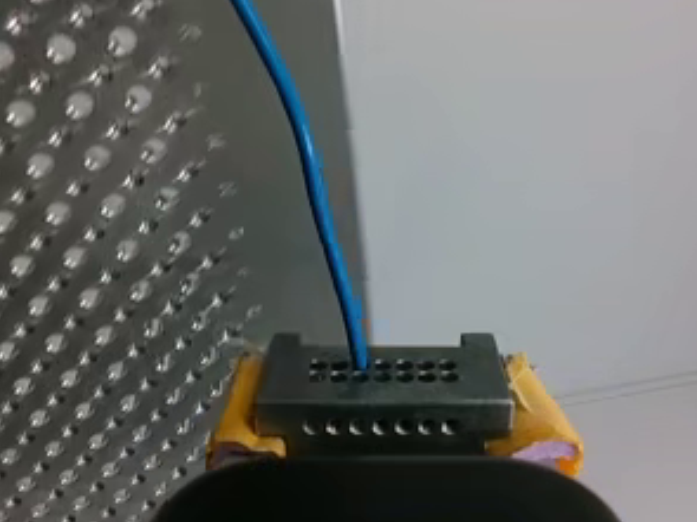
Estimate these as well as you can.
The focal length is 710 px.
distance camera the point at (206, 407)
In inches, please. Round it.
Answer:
13 inches
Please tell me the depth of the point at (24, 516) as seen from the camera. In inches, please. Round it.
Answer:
14 inches
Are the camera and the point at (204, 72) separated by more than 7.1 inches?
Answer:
yes
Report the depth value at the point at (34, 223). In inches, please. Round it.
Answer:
11 inches
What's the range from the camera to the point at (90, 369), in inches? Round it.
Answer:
12 inches
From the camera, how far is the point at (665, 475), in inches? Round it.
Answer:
45 inches
